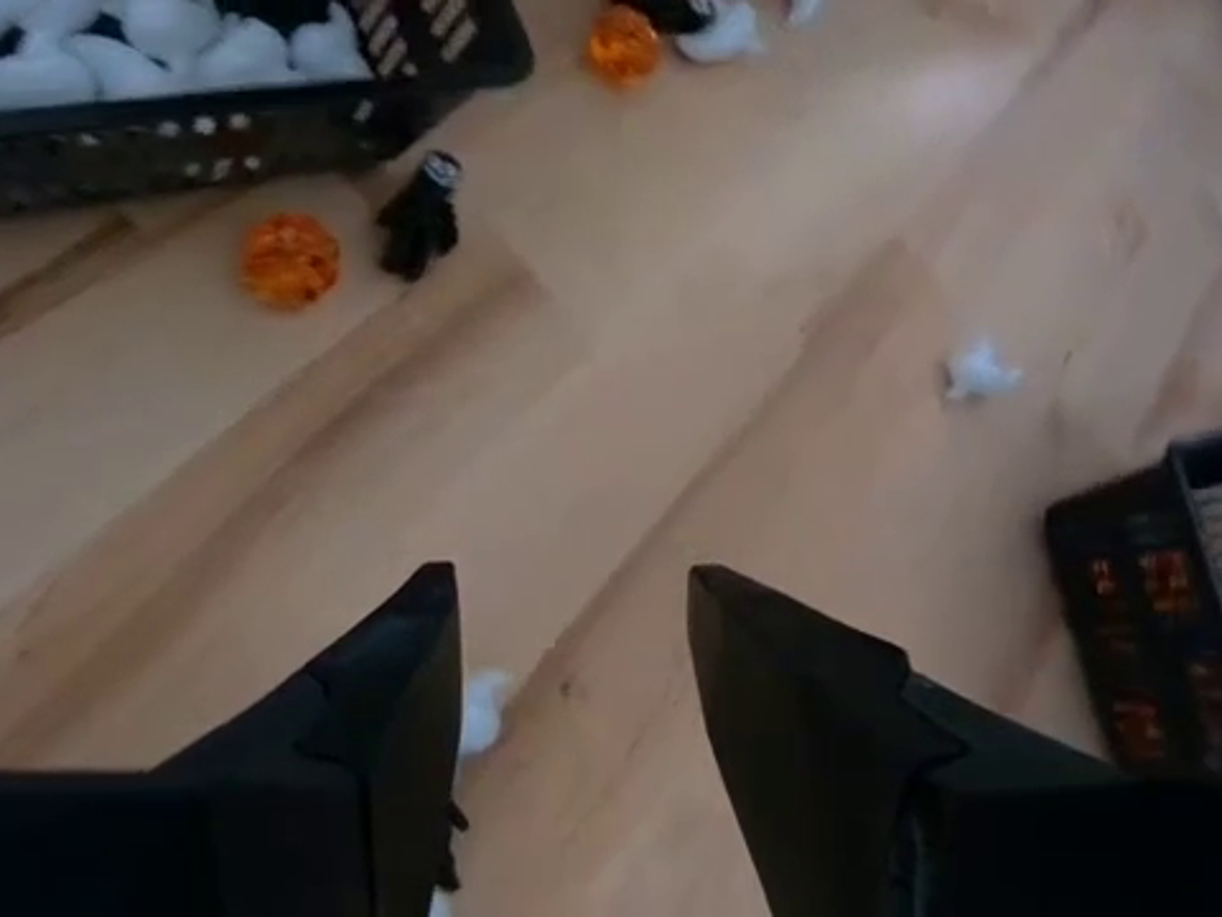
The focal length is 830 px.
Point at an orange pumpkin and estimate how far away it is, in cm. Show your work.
Location: (291, 250)
Edges: (243, 262), (337, 262)
Span in the image = 337 − 243 = 94 px
Actual span ≈ 2.2 cm
Distance = focal length × actual span ÷ span in the image = 830 × 2.2 ÷ 94 = 19.4 cm
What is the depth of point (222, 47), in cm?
19.6
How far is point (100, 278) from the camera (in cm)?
18.5
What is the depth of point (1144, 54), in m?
0.419
